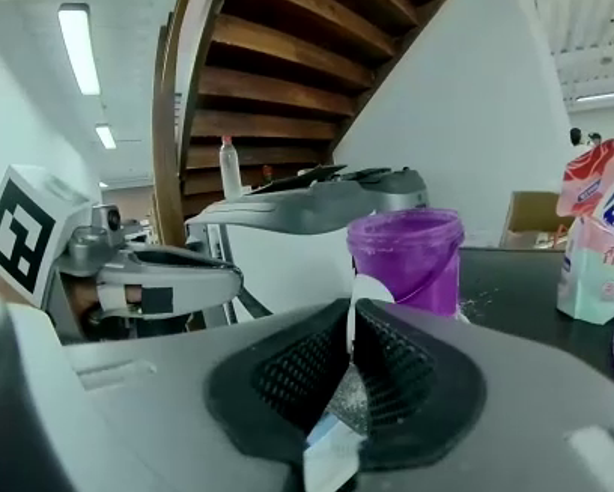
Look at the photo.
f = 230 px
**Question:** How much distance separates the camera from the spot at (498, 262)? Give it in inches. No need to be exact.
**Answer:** 16 inches

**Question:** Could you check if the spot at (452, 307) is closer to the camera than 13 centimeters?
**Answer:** no

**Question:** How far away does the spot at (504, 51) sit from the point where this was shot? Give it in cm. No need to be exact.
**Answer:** 66 centimeters

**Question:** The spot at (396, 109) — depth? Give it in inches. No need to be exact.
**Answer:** 51 inches

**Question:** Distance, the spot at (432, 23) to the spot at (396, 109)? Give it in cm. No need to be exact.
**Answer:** 65 centimeters

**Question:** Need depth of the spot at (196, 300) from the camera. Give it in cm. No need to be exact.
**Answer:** 17 centimeters

